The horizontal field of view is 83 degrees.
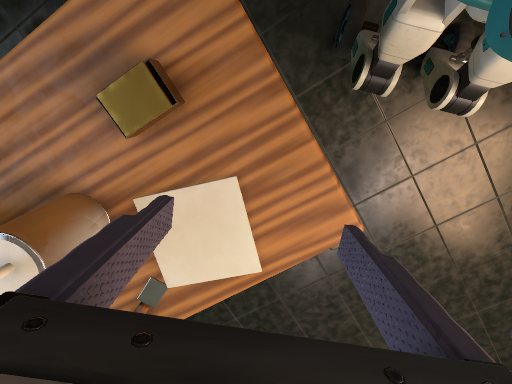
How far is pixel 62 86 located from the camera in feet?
1.903

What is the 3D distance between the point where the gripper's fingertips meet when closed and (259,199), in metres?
0.423

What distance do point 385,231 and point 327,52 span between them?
2.966ft

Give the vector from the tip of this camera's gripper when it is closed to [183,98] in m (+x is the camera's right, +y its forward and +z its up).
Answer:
(-0.145, 0.366, 0.210)

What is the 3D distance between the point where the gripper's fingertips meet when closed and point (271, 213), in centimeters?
43.3

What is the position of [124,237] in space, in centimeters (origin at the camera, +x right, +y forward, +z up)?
(-6.1, 13.3, -2.1)

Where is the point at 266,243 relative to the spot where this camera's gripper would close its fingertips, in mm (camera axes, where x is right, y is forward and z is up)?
(23, 455, -94)

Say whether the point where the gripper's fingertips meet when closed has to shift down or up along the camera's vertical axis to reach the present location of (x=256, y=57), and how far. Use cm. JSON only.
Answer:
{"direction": "up", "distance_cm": 27.7}

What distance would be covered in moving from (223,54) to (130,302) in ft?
2.070

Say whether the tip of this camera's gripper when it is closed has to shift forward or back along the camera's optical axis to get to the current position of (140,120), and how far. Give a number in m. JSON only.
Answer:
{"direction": "forward", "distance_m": 0.328}

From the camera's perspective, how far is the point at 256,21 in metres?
1.212

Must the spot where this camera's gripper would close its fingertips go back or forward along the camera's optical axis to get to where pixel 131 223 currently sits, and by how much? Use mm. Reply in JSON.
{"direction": "back", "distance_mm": 60}

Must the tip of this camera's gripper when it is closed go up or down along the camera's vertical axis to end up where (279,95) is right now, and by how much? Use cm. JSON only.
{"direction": "up", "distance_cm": 21.2}

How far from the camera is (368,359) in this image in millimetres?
71

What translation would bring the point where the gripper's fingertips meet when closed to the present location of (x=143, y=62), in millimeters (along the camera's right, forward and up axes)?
(-198, 298, 250)

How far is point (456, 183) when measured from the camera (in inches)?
54.08

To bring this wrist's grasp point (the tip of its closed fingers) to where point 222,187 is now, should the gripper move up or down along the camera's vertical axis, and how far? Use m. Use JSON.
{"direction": "up", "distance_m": 0.034}

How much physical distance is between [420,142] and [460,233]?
0.529 metres

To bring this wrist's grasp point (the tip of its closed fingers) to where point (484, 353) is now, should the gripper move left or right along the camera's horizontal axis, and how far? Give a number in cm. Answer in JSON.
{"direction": "right", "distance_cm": 7.5}

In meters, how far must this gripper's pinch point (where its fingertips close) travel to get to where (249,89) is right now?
0.418
